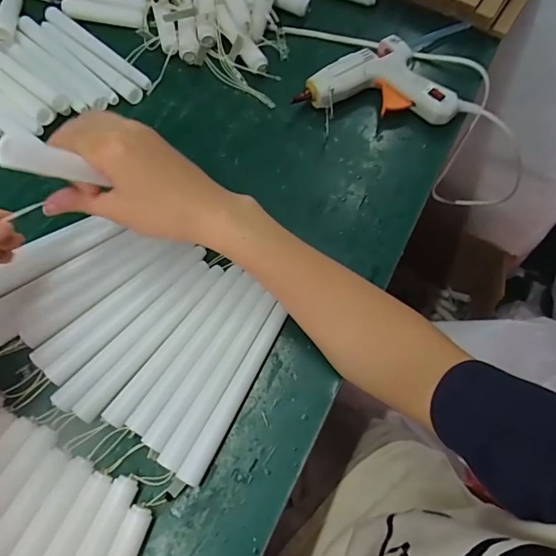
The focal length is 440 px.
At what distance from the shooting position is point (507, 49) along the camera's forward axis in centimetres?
59.3

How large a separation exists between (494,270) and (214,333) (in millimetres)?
734

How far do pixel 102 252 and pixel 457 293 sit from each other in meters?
0.911

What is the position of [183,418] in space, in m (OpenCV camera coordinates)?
(-0.068, 0.101, 0.314)

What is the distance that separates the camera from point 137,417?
1.023 feet

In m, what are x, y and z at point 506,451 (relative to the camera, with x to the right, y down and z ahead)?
(0.126, 0.096, 0.238)

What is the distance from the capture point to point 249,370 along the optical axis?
32.9 cm

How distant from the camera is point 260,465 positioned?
309 millimetres

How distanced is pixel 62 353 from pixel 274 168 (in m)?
0.237

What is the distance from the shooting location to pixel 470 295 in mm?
1029

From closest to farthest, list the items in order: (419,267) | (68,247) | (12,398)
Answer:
(12,398) → (68,247) → (419,267)

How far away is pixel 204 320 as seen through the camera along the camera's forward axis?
13.60 inches

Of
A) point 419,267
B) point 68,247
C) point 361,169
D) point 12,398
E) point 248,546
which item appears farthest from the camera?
point 419,267

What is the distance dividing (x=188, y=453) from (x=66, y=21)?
45.3cm

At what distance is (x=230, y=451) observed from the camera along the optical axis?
12.33 inches

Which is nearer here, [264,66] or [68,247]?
[68,247]

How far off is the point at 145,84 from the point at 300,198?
195 mm

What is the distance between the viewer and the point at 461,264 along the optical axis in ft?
3.262

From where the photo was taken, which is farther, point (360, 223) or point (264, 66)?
point (264, 66)

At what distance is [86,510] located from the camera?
0.951 ft

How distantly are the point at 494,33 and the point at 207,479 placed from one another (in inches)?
19.51

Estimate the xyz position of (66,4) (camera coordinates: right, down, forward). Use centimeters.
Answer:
(-22.5, -29.0, 47.6)

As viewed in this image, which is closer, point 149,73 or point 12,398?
point 12,398
